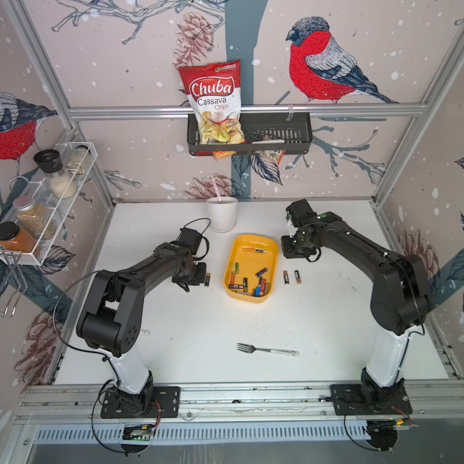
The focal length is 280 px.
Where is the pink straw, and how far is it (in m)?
(214, 181), 1.094 m
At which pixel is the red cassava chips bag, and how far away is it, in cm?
(216, 110), 86.0 cm
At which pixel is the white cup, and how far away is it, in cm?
(221, 212), 104.1 cm
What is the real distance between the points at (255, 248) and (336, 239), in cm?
45.2
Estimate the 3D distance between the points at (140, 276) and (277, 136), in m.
0.778
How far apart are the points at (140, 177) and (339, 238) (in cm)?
88.5
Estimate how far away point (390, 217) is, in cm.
122.9
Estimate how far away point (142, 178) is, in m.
1.212
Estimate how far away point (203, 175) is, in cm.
120.5
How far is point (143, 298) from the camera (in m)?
0.504
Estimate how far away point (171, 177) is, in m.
1.210
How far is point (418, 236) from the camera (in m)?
1.026
